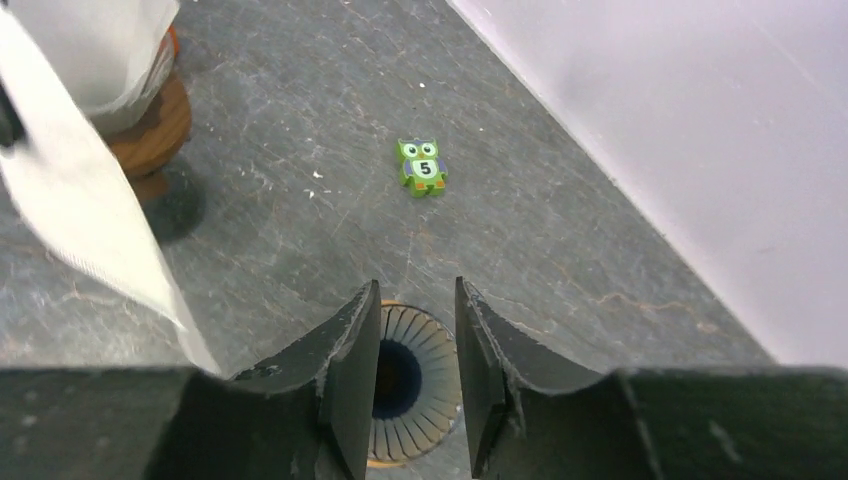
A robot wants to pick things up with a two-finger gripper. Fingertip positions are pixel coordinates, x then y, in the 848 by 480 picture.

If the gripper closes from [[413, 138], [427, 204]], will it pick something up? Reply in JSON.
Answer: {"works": true}

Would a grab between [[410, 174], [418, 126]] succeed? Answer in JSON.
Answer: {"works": false, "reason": "finger_hits_object"}

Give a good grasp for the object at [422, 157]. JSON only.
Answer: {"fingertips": [[385, 162], [454, 180]]}

